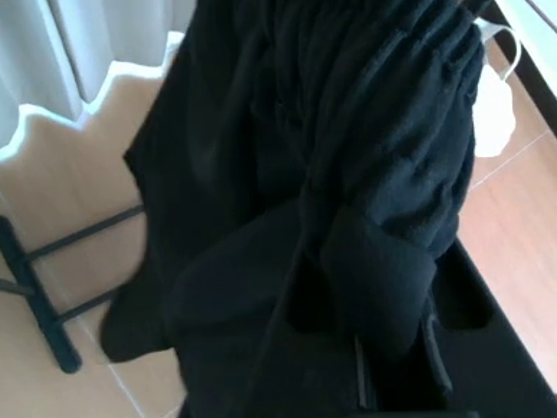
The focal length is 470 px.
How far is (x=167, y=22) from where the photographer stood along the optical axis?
4.239ft

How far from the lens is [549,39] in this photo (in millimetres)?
1618

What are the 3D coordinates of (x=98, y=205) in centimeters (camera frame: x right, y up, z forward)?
(-47.7, 1.0, 133.5)

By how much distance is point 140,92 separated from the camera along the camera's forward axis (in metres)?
1.447

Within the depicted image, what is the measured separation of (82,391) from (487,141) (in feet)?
3.998

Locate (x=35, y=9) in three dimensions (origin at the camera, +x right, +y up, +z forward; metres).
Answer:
(-0.477, 0.396, 0.997)

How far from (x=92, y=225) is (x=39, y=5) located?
55.2cm

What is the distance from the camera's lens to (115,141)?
4.563ft

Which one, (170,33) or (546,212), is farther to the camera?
(546,212)

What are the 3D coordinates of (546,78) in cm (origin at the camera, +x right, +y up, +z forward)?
(102.7, 50.2, 169.1)

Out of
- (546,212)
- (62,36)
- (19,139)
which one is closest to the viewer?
(62,36)

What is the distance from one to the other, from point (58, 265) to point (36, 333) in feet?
0.557

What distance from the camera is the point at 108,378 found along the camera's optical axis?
3.992 feet

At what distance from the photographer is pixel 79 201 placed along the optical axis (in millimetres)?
1330

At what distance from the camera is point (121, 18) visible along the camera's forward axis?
1202mm

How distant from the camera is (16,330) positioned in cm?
121.4

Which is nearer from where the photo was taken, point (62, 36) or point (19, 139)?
point (62, 36)

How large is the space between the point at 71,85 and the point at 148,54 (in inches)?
8.78

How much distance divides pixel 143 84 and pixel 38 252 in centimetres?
55.6

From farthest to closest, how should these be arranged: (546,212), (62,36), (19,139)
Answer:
(546,212)
(19,139)
(62,36)

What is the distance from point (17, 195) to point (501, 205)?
4.919 ft

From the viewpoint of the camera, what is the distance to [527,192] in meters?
1.648

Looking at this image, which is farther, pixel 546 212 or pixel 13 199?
pixel 546 212
